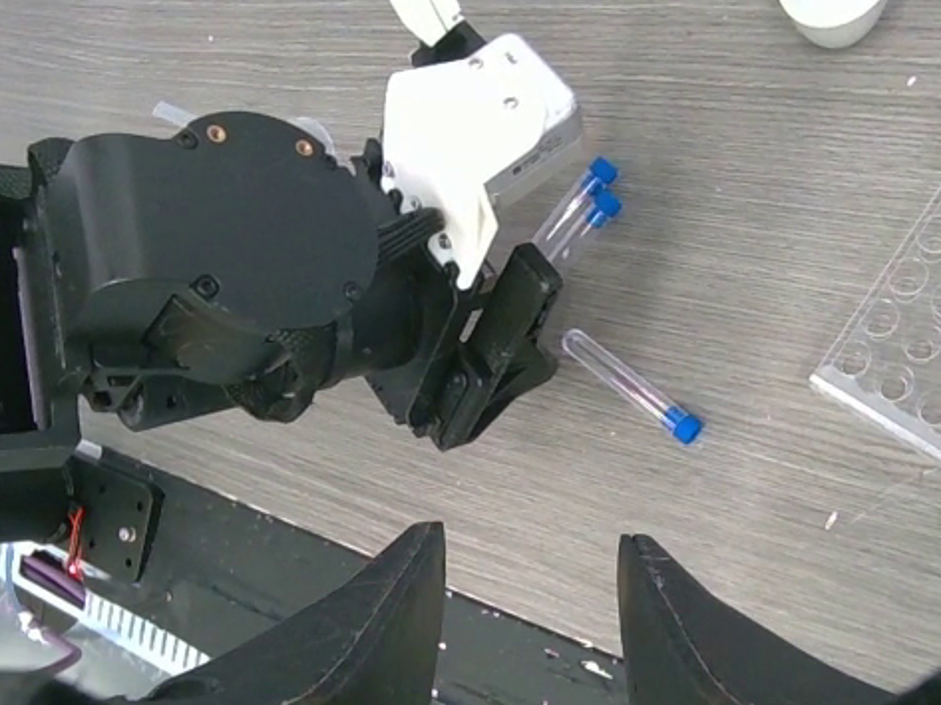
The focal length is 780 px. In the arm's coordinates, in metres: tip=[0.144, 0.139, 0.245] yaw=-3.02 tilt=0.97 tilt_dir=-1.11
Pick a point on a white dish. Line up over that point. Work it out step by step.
White dish: pixel (832, 10)
Going straight down, the gripper lands at: (755, 502)
Offset right in the image ≈ 0.036 m
Offset up in the image ≈ 0.206 m
Image right, in the arm's axes = (cos(yaw), sin(yaw)) = (cos(-3.02), sin(-3.02)) = (-0.993, -0.121)
Image up, in the arm's axes = (-sin(yaw), cos(yaw)) = (0.121, -0.993)
Move = offset right · image right + offset up · image up = 0.036 · (-0.993, -0.121) + 0.206 · (0.121, -0.993) = (-0.011, -0.209) m
Goal = tip + move = (0.144, 0.139) + (-0.011, -0.209) = (0.133, -0.070) m
Distance to move = √((-0.011)² + (-0.209)²) = 0.209 m
Already lined up (within 0.02 m)? 0.209 ≥ 0.02, so no
